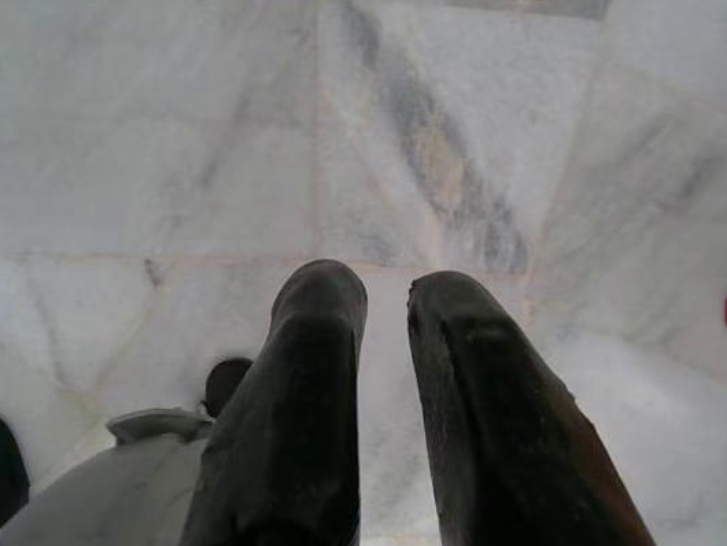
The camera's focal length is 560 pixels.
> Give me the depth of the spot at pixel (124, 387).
62.7 centimeters
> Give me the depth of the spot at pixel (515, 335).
7.4 centimeters
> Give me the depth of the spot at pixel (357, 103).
66.3 centimeters
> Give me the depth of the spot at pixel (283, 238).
65.0 centimeters
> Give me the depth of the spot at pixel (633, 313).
69.5 centimeters
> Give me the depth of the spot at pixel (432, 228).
67.0 centimeters
